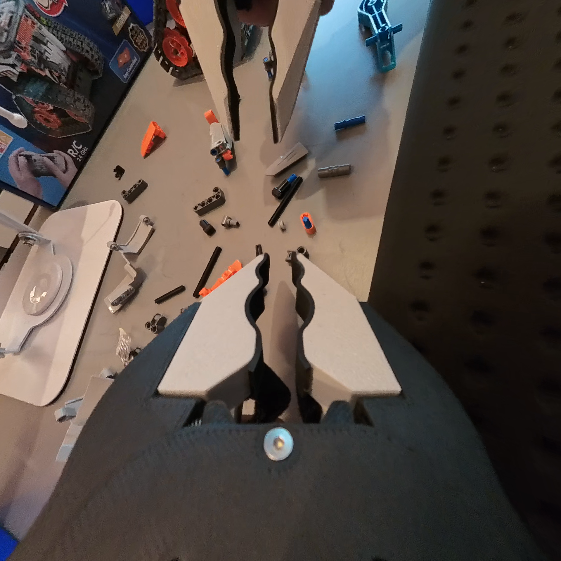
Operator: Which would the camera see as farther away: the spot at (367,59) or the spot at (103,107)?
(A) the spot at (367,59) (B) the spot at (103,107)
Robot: B
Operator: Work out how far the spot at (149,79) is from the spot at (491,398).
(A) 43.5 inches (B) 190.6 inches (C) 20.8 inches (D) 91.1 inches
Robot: C
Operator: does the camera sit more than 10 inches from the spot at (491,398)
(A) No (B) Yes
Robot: A
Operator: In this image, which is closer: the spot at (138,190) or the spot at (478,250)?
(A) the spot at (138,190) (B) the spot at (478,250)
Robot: B
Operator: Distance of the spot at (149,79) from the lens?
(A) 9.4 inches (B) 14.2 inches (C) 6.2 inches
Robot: B
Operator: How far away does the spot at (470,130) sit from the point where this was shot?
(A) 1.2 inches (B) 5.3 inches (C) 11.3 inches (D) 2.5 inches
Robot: B
